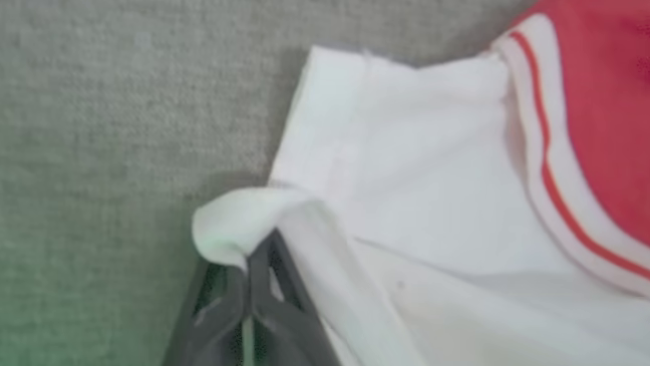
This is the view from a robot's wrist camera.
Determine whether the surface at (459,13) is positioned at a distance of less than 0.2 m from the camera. yes
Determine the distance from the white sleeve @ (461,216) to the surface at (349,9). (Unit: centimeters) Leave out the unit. 6.0
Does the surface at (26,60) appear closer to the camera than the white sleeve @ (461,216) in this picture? yes
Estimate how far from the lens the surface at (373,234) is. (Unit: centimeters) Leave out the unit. 11.8
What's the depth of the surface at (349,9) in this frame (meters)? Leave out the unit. 0.127
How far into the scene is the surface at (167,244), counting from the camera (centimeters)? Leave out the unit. 10.0
